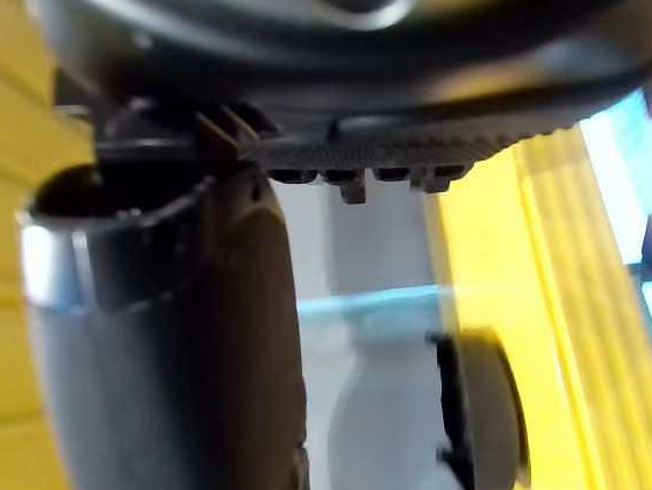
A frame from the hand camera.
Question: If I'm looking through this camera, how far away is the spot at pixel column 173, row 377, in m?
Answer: 0.047 meters or so.

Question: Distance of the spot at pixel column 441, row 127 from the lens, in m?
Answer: 0.063 meters from the camera.

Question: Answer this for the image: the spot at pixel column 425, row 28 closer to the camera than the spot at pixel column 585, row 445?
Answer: yes

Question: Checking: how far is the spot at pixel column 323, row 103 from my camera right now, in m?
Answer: Maybe 0.056 meters.

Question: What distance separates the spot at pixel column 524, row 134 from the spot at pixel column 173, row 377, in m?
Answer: Around 0.073 meters.

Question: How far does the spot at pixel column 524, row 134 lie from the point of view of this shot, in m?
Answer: It's roughly 0.067 meters from the lens.

